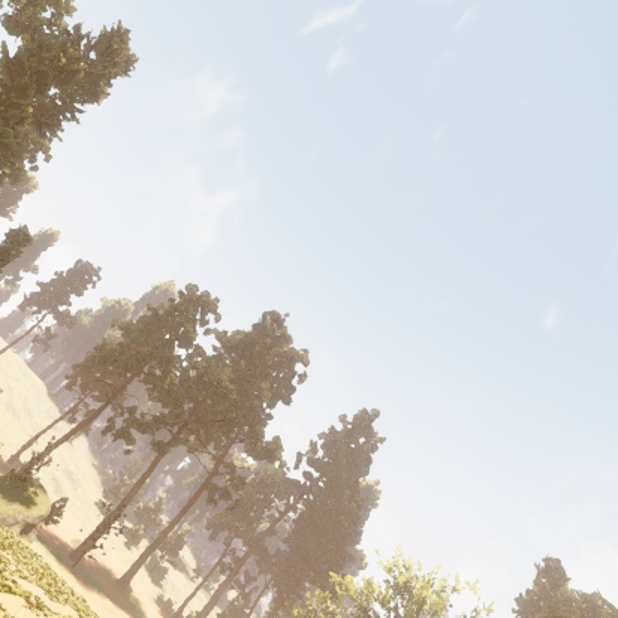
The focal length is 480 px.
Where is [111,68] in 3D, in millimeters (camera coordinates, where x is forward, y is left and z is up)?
(40849, 17477, 20920)

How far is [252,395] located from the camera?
6143 centimetres

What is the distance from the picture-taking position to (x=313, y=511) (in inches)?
2713

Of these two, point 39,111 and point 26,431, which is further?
point 26,431

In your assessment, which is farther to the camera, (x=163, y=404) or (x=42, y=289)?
(x=42, y=289)

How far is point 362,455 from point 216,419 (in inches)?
1236

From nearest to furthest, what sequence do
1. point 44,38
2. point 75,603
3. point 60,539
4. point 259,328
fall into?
point 75,603 → point 44,38 → point 60,539 → point 259,328

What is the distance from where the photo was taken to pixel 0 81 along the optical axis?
108 feet

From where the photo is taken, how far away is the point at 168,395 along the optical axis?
50401mm

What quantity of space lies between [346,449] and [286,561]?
1873cm

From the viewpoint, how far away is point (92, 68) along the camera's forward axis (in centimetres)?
4056

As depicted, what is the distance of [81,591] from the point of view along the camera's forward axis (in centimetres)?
3303

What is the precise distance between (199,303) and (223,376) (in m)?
9.99

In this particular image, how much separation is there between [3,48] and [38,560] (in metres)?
36.6

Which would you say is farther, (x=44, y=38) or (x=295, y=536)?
(x=295, y=536)

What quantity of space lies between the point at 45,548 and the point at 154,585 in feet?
123

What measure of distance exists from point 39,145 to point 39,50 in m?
11.5

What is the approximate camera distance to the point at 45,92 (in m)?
36.0

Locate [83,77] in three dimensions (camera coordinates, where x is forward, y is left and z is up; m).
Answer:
(39.71, 19.54, 19.74)

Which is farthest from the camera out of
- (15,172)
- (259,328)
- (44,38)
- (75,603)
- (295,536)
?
(295,536)

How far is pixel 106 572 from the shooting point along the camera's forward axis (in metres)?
50.7

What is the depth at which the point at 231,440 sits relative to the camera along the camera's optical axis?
5981 cm

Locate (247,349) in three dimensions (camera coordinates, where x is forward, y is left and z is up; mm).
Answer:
(57884, 7880, -5095)
